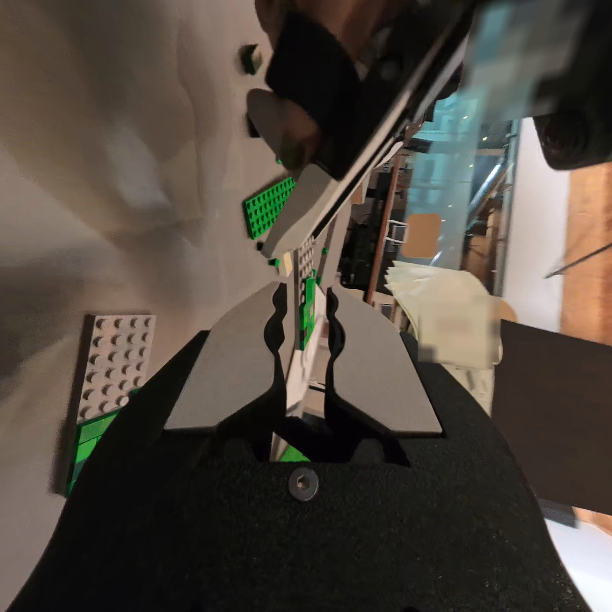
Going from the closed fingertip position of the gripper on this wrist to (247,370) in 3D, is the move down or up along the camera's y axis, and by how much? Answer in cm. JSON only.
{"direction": "down", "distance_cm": 2.9}

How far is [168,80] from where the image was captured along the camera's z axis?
126 mm

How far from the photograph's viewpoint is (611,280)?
3114mm

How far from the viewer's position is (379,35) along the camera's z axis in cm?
10.2

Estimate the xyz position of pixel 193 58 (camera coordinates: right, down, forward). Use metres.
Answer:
(-0.060, -0.133, 0.138)

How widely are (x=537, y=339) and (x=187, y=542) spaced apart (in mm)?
617

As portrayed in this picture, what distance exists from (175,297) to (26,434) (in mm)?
85

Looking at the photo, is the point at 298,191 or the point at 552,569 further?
the point at 298,191

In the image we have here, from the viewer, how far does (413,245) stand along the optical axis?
187.0 cm

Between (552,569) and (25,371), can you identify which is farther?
(25,371)

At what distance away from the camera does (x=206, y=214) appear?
0.558 feet

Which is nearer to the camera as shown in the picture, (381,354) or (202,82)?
(381,354)

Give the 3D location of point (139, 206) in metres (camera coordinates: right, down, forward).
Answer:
(-0.081, -0.048, 0.124)

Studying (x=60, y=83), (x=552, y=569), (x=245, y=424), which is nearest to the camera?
(x=552, y=569)

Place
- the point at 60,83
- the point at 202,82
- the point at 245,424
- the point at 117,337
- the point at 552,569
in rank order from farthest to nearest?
the point at 202,82 > the point at 117,337 > the point at 60,83 > the point at 245,424 > the point at 552,569

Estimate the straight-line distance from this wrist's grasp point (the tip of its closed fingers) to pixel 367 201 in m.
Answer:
2.469

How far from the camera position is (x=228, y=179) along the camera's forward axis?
18.5 cm

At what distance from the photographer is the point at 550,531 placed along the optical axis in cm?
252.6

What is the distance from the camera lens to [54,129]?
0.090 meters

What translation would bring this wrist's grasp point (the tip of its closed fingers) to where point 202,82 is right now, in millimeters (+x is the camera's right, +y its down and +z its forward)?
(-59, -118, 3)

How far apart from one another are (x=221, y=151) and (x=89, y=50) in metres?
0.081

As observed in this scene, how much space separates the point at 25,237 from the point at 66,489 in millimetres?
106

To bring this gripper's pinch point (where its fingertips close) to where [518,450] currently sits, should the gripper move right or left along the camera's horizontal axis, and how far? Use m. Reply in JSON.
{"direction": "right", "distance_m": 0.361}

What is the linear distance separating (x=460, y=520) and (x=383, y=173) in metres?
2.292

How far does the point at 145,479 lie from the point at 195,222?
145mm

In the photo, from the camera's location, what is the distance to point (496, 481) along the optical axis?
54 mm

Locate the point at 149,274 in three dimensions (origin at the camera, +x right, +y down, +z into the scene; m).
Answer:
(-0.083, -0.017, 0.137)
